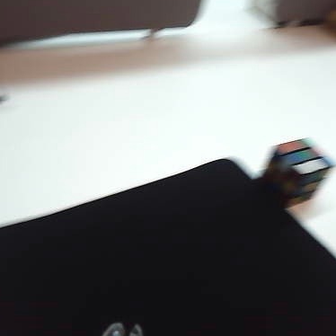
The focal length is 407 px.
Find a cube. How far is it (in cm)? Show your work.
Location: (299, 170)
Opposite edges: (272, 150), (316, 190)
Apparent size = √((316 - 272)² + (190 - 150)²) = 59 px
Real size ≈ 7.6 cm
Depth = focal length × real size / apparent size = 407 × 7.6 / 59 = 52.4 cm
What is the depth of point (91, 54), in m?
0.704
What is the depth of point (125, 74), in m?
0.677
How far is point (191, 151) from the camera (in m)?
0.559
